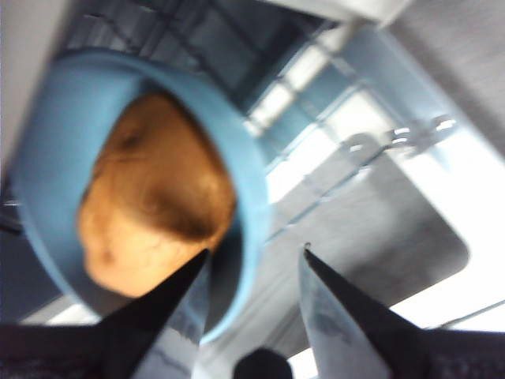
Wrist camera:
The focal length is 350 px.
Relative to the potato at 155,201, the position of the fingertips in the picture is lower.
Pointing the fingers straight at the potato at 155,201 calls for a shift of 3.9 centimetres to the left and 1.9 centimetres up.
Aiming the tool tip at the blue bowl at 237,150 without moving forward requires 0.7 centimetres to the left and 4.0 centimetres up.
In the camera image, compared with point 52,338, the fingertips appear higher.
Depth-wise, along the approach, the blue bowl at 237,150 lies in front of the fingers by 0.5 centimetres.
